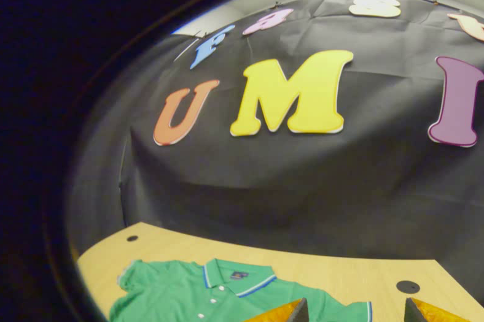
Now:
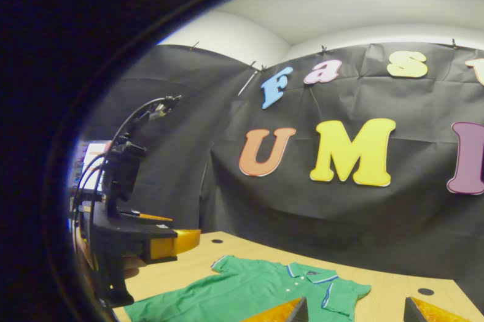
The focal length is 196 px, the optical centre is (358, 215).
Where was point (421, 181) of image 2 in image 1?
[390, 126]
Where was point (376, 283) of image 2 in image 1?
[335, 282]
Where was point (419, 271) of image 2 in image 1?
[389, 251]
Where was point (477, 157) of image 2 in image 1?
[468, 100]
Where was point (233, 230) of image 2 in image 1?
[153, 218]
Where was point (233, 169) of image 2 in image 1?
[147, 142]
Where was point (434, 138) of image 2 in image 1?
[408, 73]
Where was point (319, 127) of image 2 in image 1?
[247, 71]
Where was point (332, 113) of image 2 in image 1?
[267, 53]
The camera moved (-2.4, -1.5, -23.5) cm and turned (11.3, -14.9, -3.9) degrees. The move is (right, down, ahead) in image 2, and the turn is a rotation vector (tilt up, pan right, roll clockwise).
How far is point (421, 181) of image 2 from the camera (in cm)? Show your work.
In image 1: (390, 126)
Lens distortion: too large to triangulate
Estimated depth ~ 65.4 cm
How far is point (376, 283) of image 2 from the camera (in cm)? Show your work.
In image 1: (335, 282)
Lens distortion: too large to triangulate
Estimated depth ~ 59.4 cm
